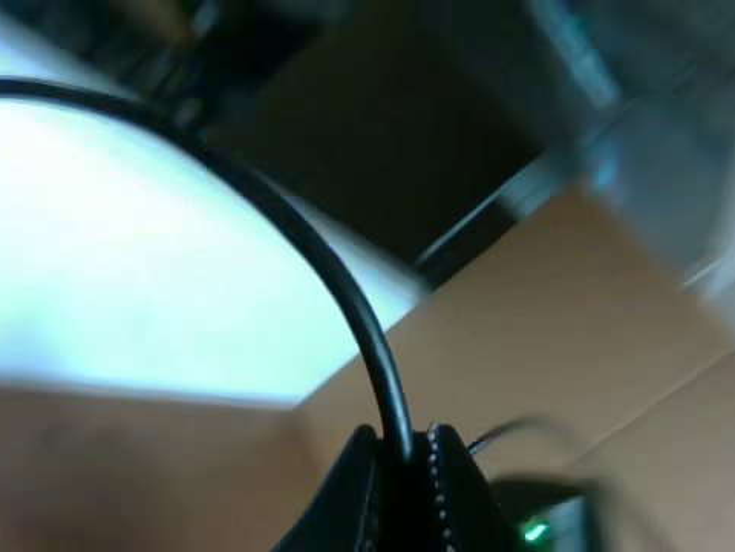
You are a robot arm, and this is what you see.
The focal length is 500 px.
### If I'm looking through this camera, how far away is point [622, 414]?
~78.6cm

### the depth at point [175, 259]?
~63.4cm

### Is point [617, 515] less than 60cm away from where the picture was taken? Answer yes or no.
no

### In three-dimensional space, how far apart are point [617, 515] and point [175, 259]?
~75.8cm

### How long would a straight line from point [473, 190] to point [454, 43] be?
~38.6cm

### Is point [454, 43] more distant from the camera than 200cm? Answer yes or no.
no

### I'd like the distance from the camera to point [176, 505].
~72.6cm

